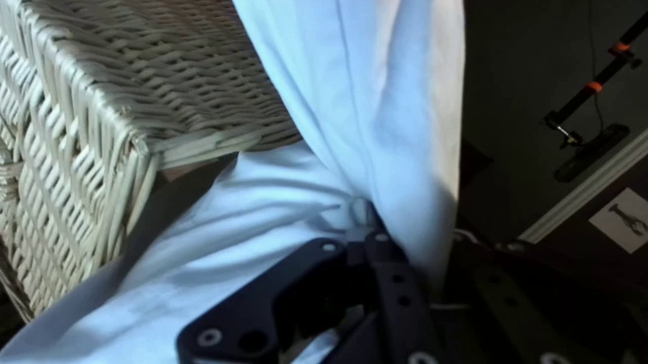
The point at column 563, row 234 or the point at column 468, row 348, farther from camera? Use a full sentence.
Out of the point at column 563, row 234 and the point at column 468, row 348, the one further from the camera is the point at column 563, row 234.

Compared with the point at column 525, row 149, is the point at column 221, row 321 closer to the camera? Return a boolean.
true

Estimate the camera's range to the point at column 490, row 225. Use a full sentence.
The distance between the lens and the point at column 490, row 225 is 2.25 meters.

